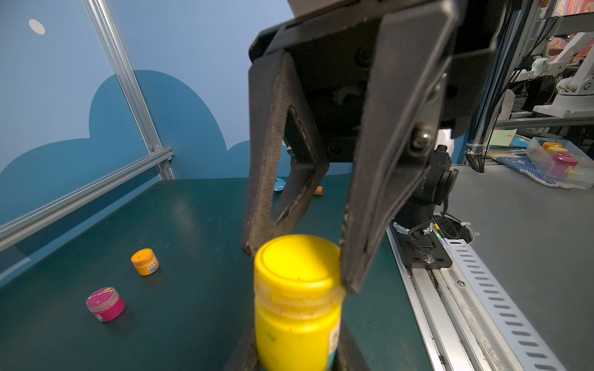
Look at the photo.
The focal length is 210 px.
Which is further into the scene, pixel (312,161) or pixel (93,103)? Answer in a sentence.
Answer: The farther one is pixel (93,103).
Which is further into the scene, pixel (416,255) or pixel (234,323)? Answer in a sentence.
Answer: The farther one is pixel (416,255).
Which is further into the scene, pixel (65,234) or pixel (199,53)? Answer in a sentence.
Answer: The farther one is pixel (199,53).
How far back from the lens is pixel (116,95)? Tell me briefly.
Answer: Roughly 58.7 centimeters.
